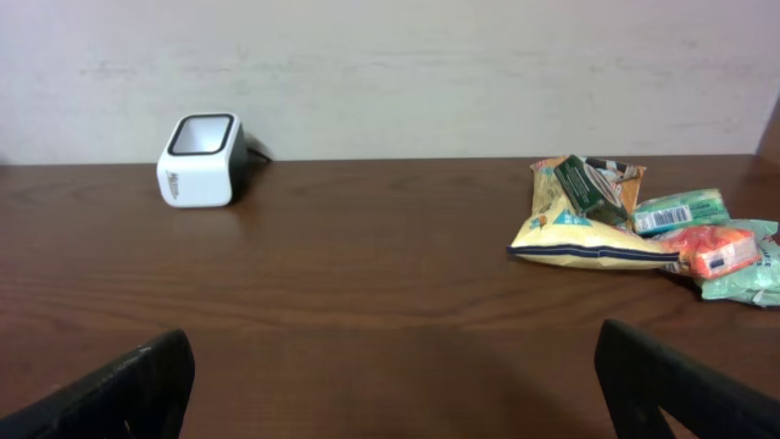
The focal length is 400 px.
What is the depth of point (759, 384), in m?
0.268
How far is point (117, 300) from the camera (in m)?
0.360
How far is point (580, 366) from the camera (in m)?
0.286
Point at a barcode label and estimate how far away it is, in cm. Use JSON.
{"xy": [677, 210], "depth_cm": 40.3}
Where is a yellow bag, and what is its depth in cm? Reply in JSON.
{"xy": [585, 232], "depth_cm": 36.0}
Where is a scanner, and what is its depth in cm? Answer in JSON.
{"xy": [200, 159], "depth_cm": 47.9}
